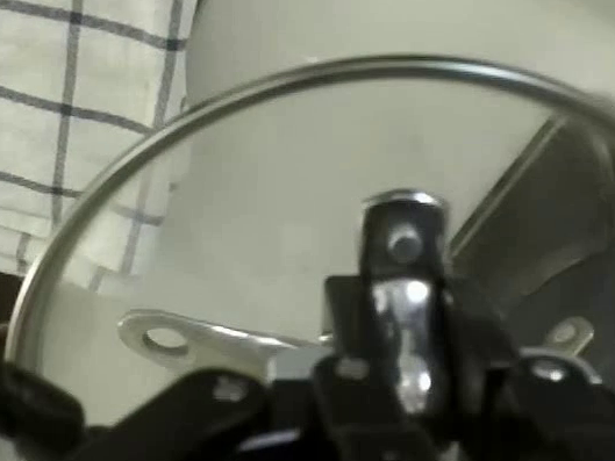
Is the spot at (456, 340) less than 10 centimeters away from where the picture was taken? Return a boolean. False
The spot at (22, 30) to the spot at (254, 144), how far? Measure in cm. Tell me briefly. Close to 12.8 centimeters.
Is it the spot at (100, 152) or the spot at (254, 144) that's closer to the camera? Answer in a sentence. It's the spot at (100, 152).
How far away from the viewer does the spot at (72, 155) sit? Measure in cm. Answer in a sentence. It's 35.3 centimeters away.
